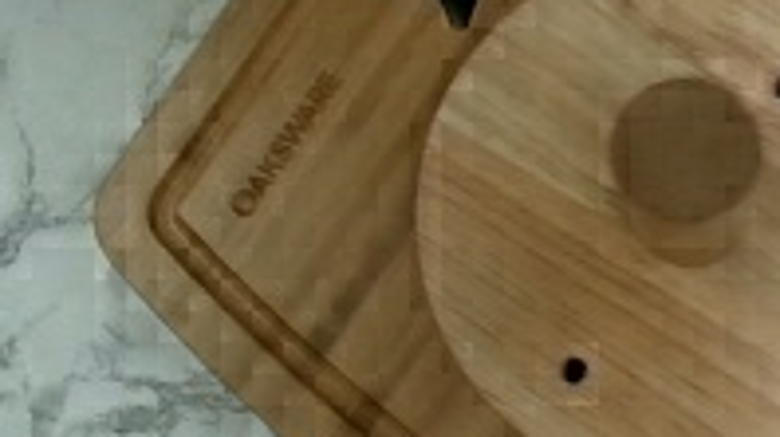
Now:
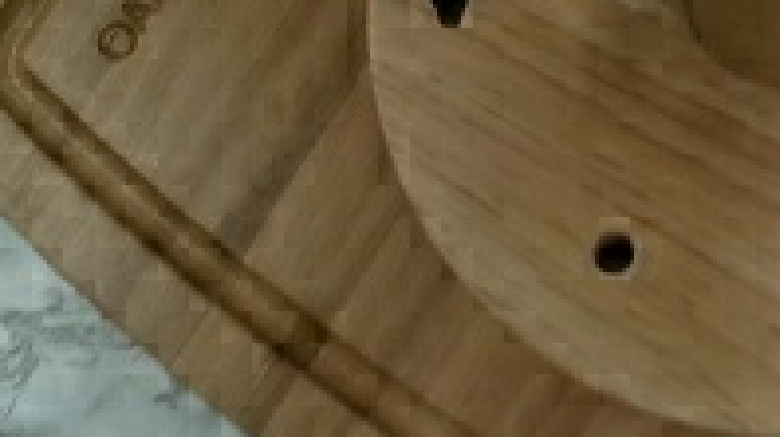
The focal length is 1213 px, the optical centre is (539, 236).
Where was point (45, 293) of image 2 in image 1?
[185, 370]
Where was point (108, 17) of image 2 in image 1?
[238, 186]
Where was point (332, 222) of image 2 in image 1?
[388, 334]
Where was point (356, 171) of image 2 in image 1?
[405, 300]
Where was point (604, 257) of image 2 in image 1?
[567, 373]
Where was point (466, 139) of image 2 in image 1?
[480, 291]
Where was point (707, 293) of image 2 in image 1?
[632, 399]
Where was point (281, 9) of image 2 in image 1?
[357, 185]
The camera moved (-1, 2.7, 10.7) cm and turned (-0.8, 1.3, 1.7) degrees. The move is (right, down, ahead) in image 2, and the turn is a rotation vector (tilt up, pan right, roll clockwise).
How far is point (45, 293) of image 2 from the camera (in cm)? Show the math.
Match in image 1: (185, 370)
Lens distortion: small
Without the rotation = (185, 370) rotated by (0.8, -1.3, -1.7) degrees = (159, 365)
Disparity in x = 159 − 45 = 114 px
Pixels from centre = 159 − 539 = -380 px
Depth = (focal length × move right − pixels from centre × move ahead) / disparity = (1213 × (-1) − (-380) × 10.7) / 114 = (-1213 − (-4066)) / 114 = 2853 / 114 = 25.0 cm
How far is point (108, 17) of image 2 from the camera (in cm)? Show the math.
Match in image 1: (238, 186)
Lens distortion: small
Without the rotation = (238, 186) rotated by (0.8, -1.3, -1.7) degrees = (207, 178)
Disparity in y = 178 − 17 = 161 px
Pixels from centre = 178 − 236 = -58 px
Depth = (focal length × move down − pixels from centre × move ahead) / disparity = (1213 × 2.7 − (-58) × 10.7) / 161 = (3275.1 − (-620.6)) / 161 = 3895.7 / 161 = 24.2 cm
